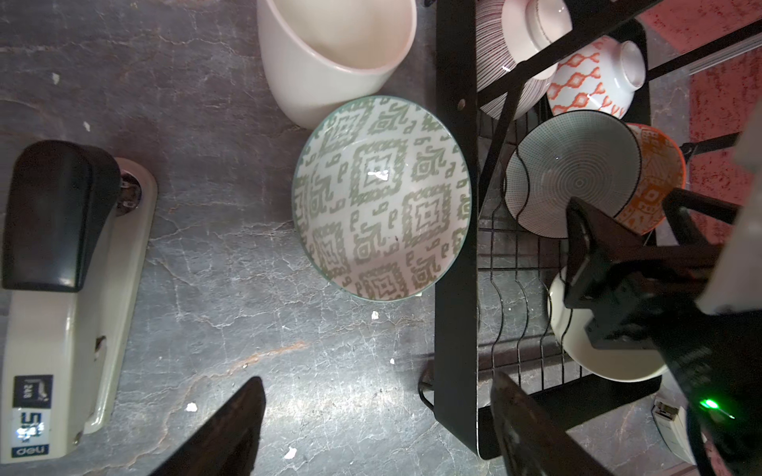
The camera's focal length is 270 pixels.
<question>gripper pushed 2 centimetres where it points... still short of the stapler @ <62, 289>? (Y/N)</question>
<answer>Y</answer>
<question>Give me the depth of the dish rack @ <457, 333>.</question>
<answer>~20.8 centimetres</answer>
<question>In the gripper's frame of reference, is the stapler @ <62, 289> up or down from the jaws' axis, and how much?</question>
<answer>up 1.2 centimetres</answer>
<question>Sideways adjustment for the dish rack @ <457, 333>?</question>
<answer>right 6.3 centimetres</answer>
<question>Align with the stapler @ <62, 289>: left or right?</question>
<answer>left</answer>
